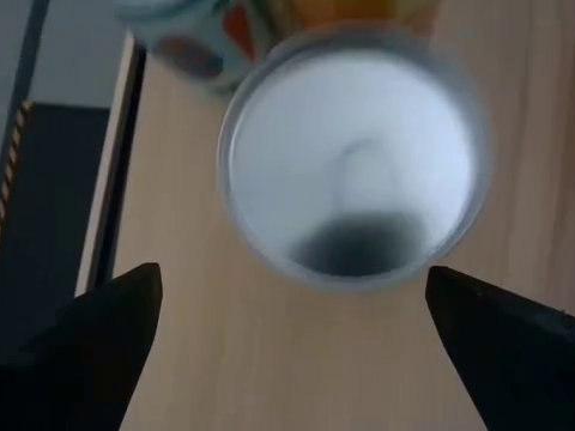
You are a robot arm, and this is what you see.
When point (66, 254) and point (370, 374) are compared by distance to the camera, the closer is point (370, 374).
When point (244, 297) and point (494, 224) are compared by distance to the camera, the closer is point (244, 297).
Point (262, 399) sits 7.2 inches from the camera.
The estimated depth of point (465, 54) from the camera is 7.5 inches.
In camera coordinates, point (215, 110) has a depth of 8.0 inches.
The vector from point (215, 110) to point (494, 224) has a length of 6.5 inches.
